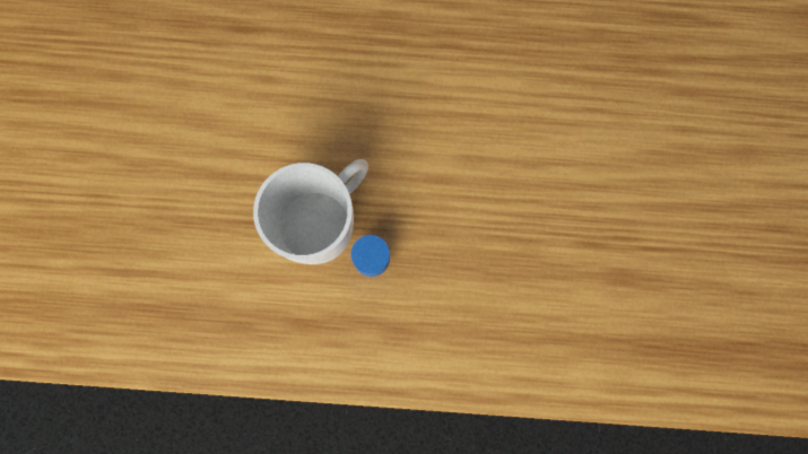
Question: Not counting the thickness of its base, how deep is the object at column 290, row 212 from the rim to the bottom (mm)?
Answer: 87

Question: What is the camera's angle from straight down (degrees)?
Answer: 10

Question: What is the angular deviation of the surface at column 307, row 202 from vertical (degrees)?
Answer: 90

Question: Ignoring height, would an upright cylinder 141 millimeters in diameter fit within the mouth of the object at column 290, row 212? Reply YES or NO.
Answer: NO

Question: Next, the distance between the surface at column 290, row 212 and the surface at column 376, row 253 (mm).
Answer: 111

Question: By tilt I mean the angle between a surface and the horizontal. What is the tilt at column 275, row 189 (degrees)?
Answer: 88

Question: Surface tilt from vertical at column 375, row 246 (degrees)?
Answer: 90

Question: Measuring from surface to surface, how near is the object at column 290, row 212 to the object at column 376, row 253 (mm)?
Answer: 6

